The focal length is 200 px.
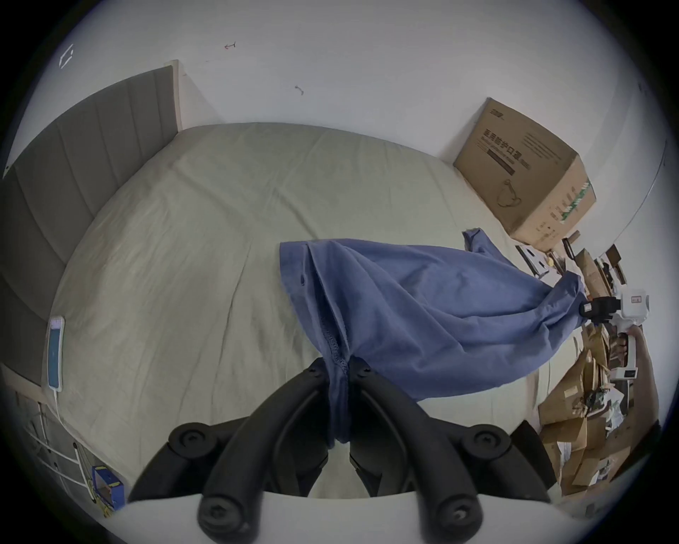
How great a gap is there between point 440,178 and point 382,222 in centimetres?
53.1

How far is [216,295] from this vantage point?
0.26 meters

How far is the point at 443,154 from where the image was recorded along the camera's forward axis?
0.94 metres

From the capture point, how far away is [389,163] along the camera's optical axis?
2.156 ft

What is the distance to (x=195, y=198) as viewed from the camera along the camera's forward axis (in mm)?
358

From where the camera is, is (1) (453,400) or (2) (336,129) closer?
(1) (453,400)

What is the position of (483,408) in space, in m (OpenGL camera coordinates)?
(0.258, -0.243, -0.245)

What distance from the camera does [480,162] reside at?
0.77 m

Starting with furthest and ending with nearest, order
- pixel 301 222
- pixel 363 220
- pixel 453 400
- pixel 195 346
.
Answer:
pixel 363 220, pixel 301 222, pixel 453 400, pixel 195 346

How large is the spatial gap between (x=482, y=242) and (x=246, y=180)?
66.7cm

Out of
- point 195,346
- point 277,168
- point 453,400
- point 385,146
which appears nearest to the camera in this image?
point 195,346

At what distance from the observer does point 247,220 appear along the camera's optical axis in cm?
35.3

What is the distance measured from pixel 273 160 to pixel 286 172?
8.4cm

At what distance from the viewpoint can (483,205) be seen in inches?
28.34

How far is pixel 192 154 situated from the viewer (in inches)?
18.43

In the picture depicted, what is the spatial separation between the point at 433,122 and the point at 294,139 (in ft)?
2.38

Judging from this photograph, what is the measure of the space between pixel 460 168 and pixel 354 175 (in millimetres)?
827

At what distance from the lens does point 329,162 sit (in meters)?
0.56

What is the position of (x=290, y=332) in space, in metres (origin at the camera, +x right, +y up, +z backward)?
(-0.068, -0.081, -0.262)

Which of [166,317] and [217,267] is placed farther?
[217,267]

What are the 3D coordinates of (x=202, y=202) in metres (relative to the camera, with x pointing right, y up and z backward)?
(-0.300, 0.155, -0.357)

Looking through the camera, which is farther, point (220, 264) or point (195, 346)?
point (220, 264)

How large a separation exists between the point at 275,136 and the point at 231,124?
12.05 inches
